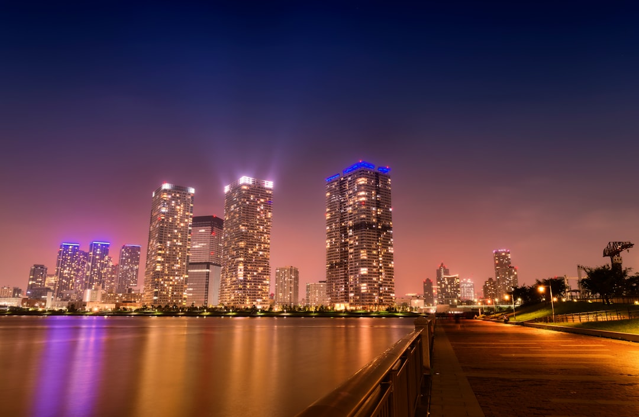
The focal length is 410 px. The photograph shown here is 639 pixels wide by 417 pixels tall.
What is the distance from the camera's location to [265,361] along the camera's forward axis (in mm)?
36969

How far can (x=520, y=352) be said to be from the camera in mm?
21453

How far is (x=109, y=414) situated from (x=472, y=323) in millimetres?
64775

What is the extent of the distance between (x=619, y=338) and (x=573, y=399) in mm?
24283

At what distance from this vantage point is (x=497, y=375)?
14062 mm

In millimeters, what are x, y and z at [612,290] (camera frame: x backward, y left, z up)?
(-68625, -48676, -13584)

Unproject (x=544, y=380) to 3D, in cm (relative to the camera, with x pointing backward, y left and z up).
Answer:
(-1290, -704, -538)

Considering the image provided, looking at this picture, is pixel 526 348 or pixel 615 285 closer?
pixel 526 348

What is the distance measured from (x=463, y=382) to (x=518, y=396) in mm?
1929

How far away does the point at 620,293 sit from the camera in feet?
238

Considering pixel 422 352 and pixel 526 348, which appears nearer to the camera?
pixel 422 352

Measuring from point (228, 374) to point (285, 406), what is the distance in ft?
36.2

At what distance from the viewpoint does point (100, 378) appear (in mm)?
29406

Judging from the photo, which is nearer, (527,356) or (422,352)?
(422,352)

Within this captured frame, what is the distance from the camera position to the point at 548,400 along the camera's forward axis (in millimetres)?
10102

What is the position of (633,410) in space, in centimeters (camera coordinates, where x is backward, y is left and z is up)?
(-891, -678, -436)

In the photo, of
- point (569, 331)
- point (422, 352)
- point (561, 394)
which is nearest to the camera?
point (561, 394)

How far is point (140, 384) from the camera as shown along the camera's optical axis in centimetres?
2670

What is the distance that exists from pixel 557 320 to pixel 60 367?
191 feet

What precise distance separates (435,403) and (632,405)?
443 cm

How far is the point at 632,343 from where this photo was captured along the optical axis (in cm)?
2569

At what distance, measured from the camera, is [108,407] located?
823 inches

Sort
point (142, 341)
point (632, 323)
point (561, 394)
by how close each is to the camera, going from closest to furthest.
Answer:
point (561, 394) → point (632, 323) → point (142, 341)
